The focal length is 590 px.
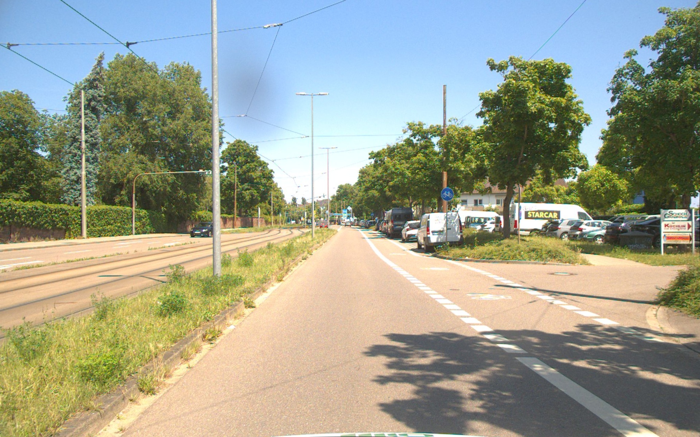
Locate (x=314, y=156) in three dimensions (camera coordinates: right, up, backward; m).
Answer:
(-3.01, 4.00, -42.40)

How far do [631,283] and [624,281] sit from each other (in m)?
0.56

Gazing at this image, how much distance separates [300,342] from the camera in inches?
290

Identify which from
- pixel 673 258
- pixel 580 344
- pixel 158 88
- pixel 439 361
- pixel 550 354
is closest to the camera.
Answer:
pixel 439 361

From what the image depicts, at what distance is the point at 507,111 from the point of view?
936 inches

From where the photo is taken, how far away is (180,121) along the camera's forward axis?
5796 centimetres

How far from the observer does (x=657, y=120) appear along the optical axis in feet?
77.0

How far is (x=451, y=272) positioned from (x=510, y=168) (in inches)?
390

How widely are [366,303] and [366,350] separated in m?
3.88

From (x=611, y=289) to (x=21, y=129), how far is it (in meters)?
50.3

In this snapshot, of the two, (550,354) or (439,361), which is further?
(550,354)

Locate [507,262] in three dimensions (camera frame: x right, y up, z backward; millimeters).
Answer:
(5647, -1689, -21886)

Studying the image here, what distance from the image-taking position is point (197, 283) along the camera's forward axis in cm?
1181

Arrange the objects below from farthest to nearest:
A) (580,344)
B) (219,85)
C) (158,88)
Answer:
(158,88) > (219,85) > (580,344)

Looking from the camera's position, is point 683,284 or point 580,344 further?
point 683,284

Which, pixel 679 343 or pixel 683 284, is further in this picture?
pixel 683 284

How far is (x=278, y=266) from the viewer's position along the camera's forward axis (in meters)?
16.1

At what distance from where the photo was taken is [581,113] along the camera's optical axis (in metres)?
23.0

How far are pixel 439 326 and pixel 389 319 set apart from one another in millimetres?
919

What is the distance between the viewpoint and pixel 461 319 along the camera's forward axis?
9.35 m

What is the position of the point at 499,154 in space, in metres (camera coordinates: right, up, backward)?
(6.63, 2.66, -27.20)

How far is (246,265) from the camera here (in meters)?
16.4

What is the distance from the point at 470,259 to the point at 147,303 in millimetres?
16033
